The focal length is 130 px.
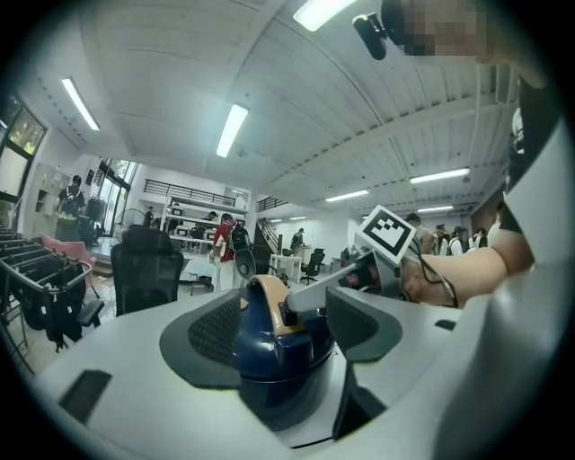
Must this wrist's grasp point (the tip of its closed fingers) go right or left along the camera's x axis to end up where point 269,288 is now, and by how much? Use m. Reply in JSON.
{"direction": "left", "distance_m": 0.034}

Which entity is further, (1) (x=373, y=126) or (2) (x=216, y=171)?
(2) (x=216, y=171)

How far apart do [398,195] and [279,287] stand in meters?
4.921

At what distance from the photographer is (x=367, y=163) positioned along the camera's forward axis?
95.41 inches

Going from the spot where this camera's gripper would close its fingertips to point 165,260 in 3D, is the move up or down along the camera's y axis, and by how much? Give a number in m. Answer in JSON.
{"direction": "down", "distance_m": 0.193}

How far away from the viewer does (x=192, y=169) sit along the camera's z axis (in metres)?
2.926

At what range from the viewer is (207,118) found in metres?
1.546

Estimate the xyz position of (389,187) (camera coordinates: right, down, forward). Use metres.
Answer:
(2.787, -1.022, 3.064)

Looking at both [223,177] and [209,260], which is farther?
[223,177]

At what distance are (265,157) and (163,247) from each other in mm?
2554

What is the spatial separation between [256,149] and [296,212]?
3.221 meters

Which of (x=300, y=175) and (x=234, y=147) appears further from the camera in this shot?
(x=300, y=175)

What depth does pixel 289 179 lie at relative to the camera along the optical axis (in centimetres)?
327.1

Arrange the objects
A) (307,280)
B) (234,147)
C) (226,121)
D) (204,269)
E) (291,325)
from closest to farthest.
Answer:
1. (291,325)
2. (226,121)
3. (204,269)
4. (234,147)
5. (307,280)

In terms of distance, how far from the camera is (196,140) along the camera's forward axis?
6.580 feet

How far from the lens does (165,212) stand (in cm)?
222.1

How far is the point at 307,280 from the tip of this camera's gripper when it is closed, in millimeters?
4232

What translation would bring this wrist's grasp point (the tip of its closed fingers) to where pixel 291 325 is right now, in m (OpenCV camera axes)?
(-0.001, 0.069, 0.032)

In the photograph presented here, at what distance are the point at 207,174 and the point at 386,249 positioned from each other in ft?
13.162

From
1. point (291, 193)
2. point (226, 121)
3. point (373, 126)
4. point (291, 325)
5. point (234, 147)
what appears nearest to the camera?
point (291, 325)

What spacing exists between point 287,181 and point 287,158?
2.493 feet

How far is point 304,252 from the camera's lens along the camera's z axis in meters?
5.155

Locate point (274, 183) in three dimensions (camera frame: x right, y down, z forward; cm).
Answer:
(-32.7, -119.1, 377.9)

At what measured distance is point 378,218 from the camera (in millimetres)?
165

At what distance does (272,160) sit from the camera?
9.147 ft

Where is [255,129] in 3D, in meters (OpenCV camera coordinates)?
(-0.492, -1.556, 1.916)

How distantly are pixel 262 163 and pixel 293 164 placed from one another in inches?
27.83
